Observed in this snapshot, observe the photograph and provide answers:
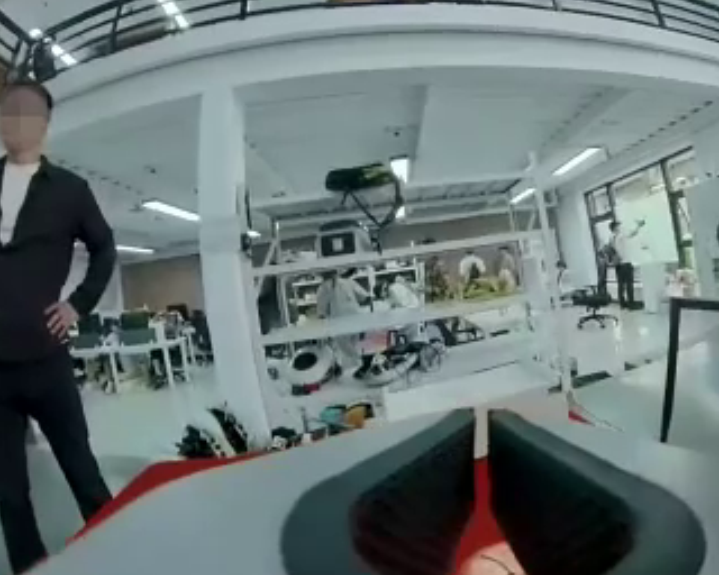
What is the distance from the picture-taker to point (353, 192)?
208.5 cm

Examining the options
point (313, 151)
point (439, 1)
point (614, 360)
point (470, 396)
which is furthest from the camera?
point (313, 151)

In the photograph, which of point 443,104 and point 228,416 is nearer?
point 228,416

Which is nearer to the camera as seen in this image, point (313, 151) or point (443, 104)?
point (443, 104)

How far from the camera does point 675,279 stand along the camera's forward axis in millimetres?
3619

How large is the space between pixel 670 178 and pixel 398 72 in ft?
15.72

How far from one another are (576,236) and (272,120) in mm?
4952

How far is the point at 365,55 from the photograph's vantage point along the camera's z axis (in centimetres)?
199.2

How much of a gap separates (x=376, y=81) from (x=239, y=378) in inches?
83.65

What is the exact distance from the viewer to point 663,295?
376.7 cm

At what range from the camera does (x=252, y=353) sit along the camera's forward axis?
86.37 inches

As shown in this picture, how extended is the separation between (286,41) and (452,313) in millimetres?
2136

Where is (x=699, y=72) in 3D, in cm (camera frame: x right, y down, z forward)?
(292.7, -196.2, 163.8)

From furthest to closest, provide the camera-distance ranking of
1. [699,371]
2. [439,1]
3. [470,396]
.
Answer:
1. [439,1]
2. [699,371]
3. [470,396]

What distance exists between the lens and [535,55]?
184.5 centimetres

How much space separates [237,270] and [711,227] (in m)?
4.97

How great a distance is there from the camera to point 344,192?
209.0 cm

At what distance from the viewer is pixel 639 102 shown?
8.596 ft

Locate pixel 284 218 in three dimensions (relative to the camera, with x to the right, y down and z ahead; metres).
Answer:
(-0.617, -0.538, 2.811)

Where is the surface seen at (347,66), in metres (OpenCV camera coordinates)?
(-0.161, -1.425, 2.010)

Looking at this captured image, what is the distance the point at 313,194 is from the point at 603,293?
186.30 inches

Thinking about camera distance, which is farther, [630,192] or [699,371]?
[630,192]

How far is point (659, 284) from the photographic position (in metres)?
3.79
